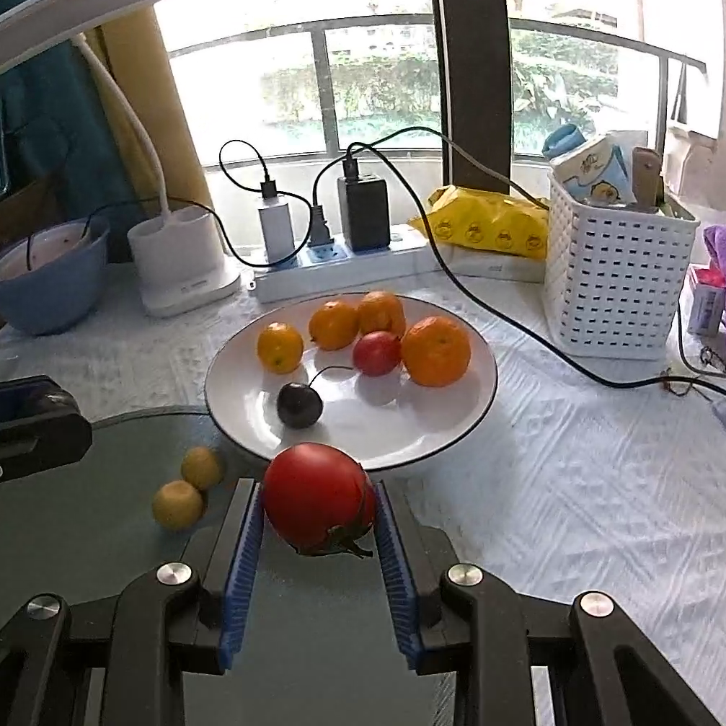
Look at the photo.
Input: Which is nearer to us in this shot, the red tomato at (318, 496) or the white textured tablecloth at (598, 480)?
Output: The red tomato.
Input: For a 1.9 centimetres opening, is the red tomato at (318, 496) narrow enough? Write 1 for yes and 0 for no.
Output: 0
